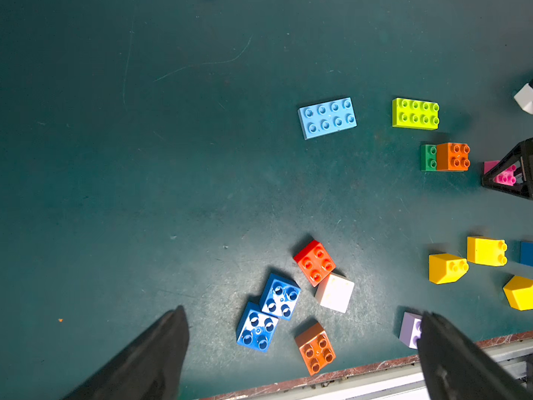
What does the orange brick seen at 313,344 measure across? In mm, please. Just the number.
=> 32
